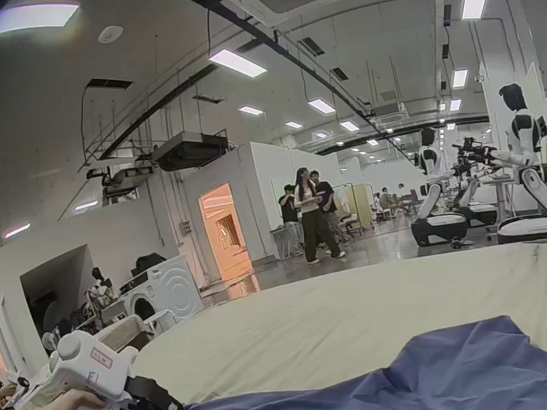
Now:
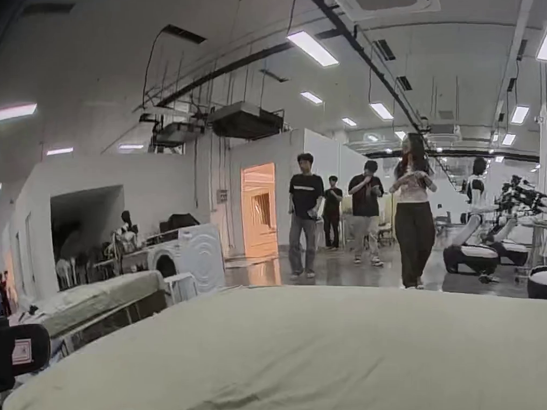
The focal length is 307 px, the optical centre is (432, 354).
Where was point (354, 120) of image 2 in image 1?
[298, 122]
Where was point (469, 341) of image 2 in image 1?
[418, 296]
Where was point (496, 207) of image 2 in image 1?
[454, 172]
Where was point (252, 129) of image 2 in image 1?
[198, 156]
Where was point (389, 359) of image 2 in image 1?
[338, 330]
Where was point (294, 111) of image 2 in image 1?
[236, 128]
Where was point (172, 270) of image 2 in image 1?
[151, 311]
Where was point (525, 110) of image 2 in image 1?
[464, 73]
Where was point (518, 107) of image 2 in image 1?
[457, 71]
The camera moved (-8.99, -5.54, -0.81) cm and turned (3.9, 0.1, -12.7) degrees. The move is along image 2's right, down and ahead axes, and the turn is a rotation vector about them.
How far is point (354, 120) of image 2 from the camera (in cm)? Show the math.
In image 1: (298, 122)
Lens distortion: too large to triangulate
Estimated depth: about 665.3 cm
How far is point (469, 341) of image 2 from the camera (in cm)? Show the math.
In image 1: (418, 296)
Lens distortion: small
Without the rotation = (418, 296) rotated by (-3.9, -0.1, 12.7) degrees = (428, 316)
Shift in x = 428 - 469 = -41 px
Pixels from centre = 428 - 432 = -4 px
Depth = (focal length * move right - pixels from centre * move ahead) / shift = (307 * (-8.99) - (-4) * (-0.81)) / (-41) = (-2759.93 - 3.24) / (-41) = -2763.17 / (-41) = 67.4 cm
